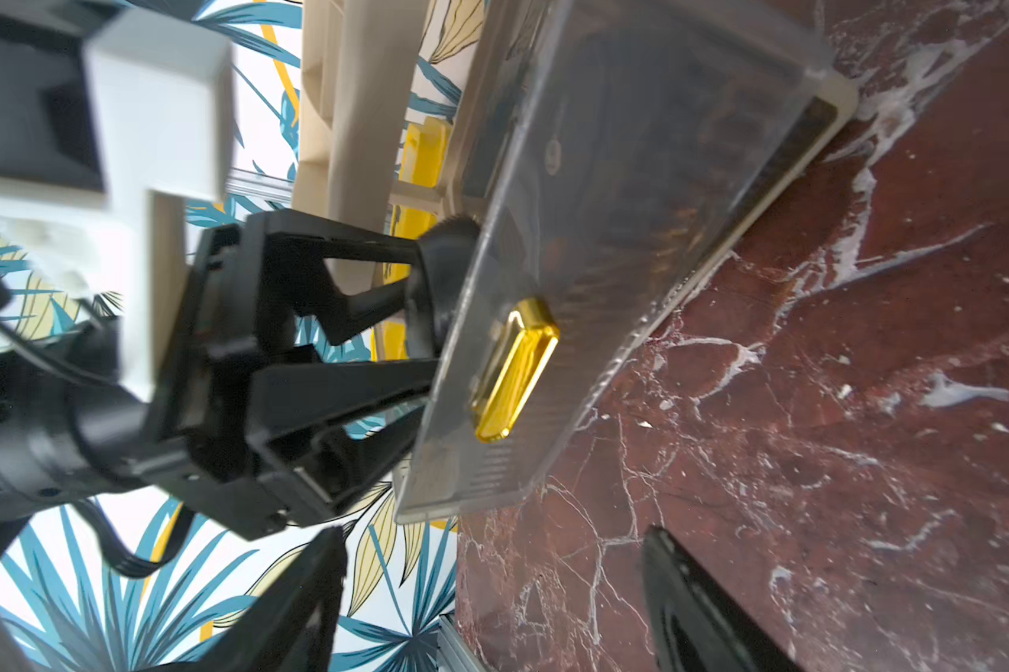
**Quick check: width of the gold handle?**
14mm

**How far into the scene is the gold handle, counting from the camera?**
112mm

